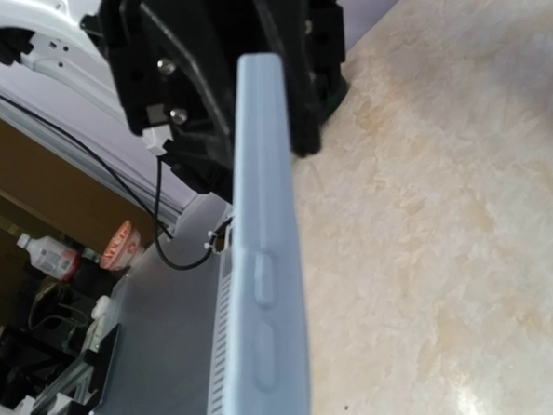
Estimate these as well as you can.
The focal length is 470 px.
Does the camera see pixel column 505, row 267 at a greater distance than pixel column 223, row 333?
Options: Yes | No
No
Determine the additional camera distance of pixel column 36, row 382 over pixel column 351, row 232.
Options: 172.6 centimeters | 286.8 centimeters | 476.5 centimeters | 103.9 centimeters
286.8 centimeters
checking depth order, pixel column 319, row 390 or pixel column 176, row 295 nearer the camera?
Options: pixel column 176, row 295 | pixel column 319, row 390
pixel column 319, row 390
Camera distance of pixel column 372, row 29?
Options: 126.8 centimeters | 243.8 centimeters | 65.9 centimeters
65.9 centimeters
